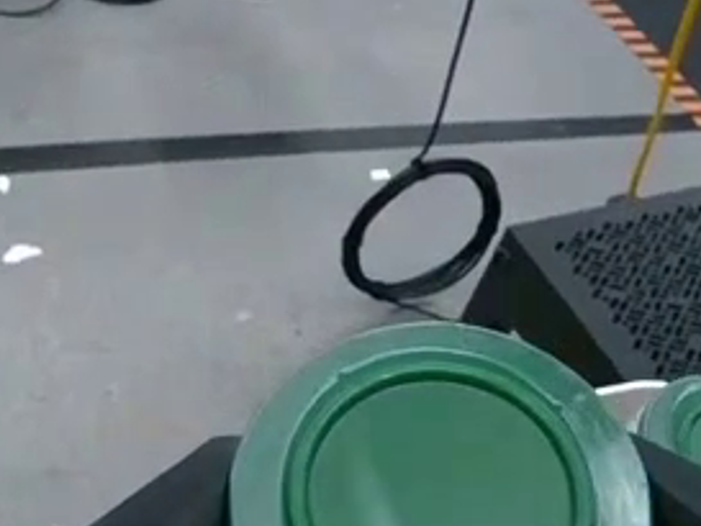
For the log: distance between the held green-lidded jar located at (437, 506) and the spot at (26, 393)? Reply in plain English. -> About 1.21 metres, straight-line.
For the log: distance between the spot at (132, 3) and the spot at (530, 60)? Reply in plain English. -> About 0.99 metres, straight-line.
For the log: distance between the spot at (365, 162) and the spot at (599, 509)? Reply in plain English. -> About 1.66 metres, straight-line.
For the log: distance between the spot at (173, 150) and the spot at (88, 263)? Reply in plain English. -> About 0.34 metres, straight-line.
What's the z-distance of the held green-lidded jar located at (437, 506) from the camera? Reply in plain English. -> Somewhere near 0.08 metres.
